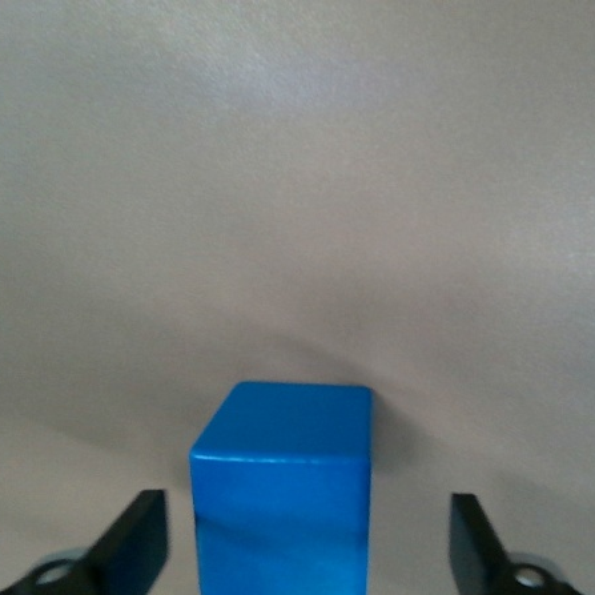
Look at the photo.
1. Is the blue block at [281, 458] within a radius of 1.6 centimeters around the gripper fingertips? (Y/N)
N.
